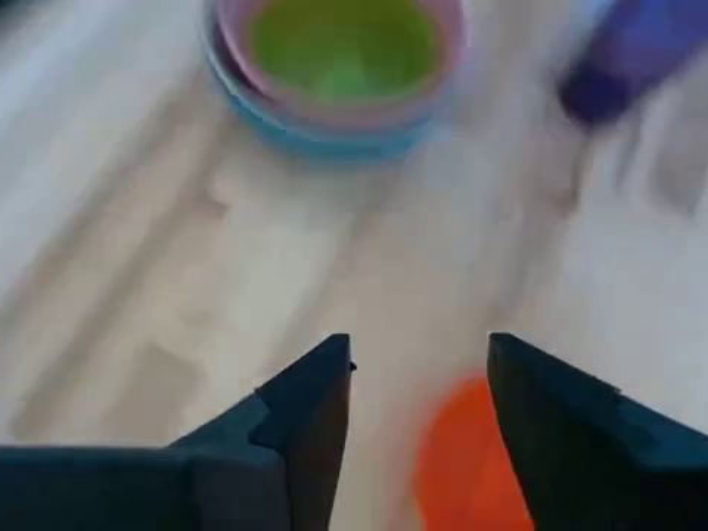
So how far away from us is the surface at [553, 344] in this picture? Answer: Estimated at 32.5cm.
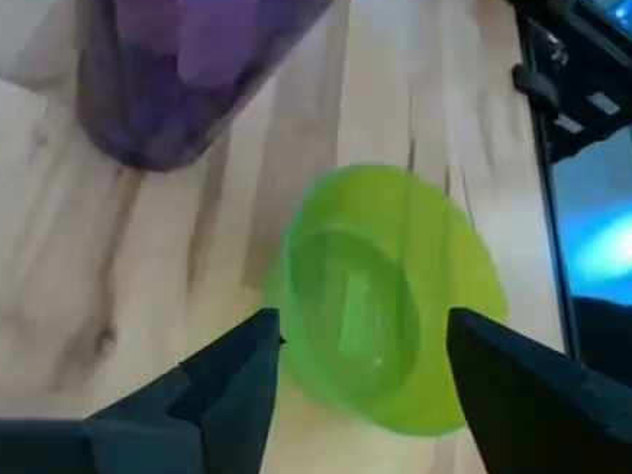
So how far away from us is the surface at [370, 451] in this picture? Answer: Estimated at 22.3cm.
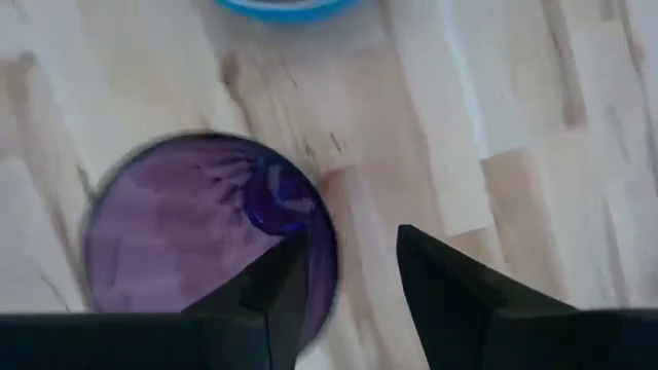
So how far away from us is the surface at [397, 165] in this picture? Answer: Estimated at 26.3cm.
